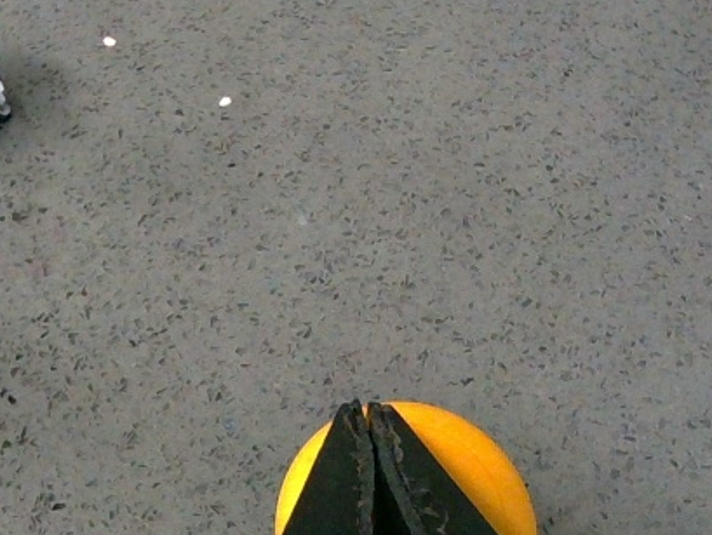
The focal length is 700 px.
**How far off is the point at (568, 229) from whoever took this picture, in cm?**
The depth is 22.4 cm.

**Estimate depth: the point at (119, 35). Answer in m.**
Maybe 0.257 m.

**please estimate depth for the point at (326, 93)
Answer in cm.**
The camera is 24.8 cm from the point at (326, 93).

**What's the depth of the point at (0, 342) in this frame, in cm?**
Its depth is about 18.9 cm.

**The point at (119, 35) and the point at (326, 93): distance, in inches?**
Close to 3.3 in.

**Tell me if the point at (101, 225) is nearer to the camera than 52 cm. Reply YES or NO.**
YES.

